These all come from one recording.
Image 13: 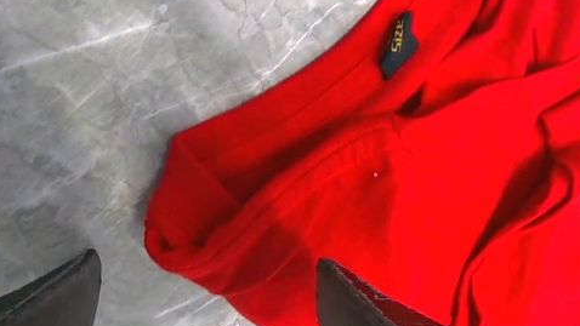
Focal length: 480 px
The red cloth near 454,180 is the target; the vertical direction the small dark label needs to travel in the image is down.
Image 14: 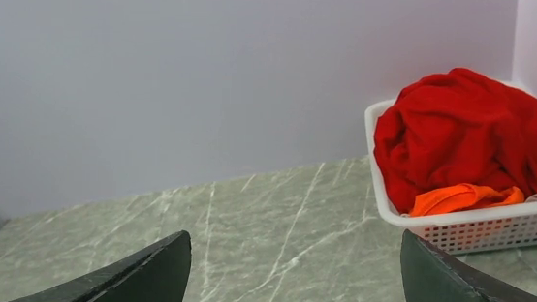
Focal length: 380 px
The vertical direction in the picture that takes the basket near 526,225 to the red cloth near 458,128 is up.
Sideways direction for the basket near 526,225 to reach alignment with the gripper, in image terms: left.
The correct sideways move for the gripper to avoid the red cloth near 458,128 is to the left.
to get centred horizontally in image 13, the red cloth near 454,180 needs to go left.
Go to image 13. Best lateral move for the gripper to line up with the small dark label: right.
